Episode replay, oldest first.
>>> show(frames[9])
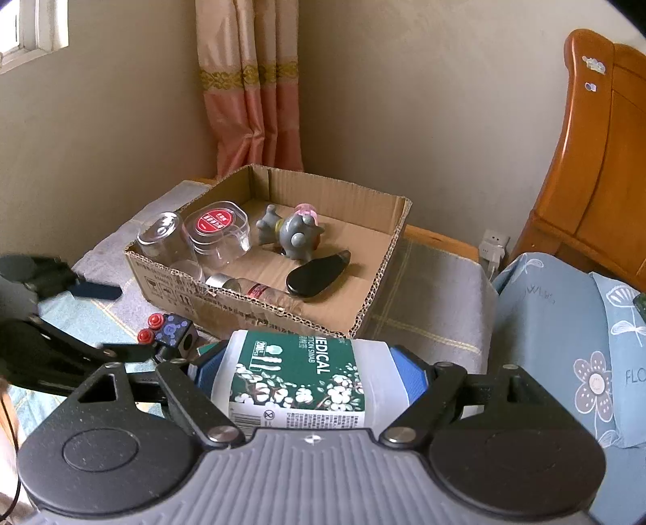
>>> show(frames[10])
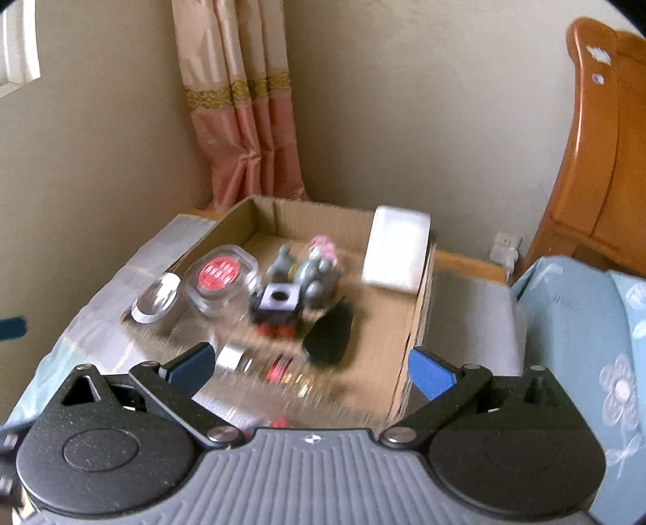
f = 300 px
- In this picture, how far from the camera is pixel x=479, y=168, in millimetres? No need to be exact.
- The camera is 705 mm from pixel x=479, y=168.
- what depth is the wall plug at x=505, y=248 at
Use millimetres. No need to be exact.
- The camera is 786 mm from the wall plug at x=505, y=248.
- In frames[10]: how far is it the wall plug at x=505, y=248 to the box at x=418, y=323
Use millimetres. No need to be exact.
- It's about 762 mm.
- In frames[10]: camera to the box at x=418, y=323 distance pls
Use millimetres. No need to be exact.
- 231 mm or so.
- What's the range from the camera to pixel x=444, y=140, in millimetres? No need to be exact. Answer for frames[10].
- Around 707 mm.
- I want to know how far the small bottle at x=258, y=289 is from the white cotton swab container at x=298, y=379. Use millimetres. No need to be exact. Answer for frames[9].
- 180 mm or so.
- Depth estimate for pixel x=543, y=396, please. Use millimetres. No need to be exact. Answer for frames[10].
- Somewhere near 66 mm.
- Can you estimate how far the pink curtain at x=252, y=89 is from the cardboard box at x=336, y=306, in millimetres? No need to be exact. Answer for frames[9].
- They're about 568 mm apart.
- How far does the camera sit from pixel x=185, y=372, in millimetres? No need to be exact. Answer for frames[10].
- Depth: 99 mm.
